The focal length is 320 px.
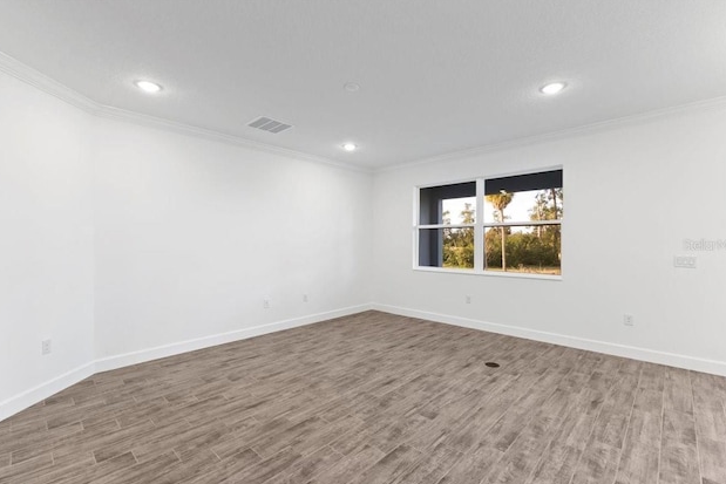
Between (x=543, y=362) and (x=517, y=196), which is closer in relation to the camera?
(x=543, y=362)

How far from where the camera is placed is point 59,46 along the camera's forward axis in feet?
7.71

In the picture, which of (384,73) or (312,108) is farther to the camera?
(312,108)

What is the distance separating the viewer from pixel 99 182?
3342 millimetres

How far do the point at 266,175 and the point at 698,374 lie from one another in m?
5.49

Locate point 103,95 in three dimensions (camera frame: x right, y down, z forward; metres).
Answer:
(-2.47, -1.40, 3.11)

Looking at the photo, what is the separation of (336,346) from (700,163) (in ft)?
14.5

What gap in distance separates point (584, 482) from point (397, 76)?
3.05 metres

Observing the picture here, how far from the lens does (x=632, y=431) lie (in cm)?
218

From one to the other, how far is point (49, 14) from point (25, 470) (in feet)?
8.95

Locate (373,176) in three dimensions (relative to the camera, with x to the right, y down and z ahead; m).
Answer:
(0.22, -1.30, 6.36)

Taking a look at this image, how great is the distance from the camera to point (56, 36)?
7.37 feet

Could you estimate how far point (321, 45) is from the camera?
2306 mm

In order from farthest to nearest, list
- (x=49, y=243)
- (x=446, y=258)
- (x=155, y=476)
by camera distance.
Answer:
1. (x=446, y=258)
2. (x=49, y=243)
3. (x=155, y=476)

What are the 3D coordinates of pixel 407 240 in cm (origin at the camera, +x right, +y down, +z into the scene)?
(82, -2, 581)

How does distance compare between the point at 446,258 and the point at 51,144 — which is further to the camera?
the point at 446,258

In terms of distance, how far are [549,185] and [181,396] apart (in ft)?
16.0

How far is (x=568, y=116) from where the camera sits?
3.58 m

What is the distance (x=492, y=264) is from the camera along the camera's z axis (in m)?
4.88

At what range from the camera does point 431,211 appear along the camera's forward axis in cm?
577

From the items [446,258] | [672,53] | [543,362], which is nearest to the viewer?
[672,53]

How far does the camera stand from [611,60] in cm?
245

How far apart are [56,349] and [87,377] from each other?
0.45 meters
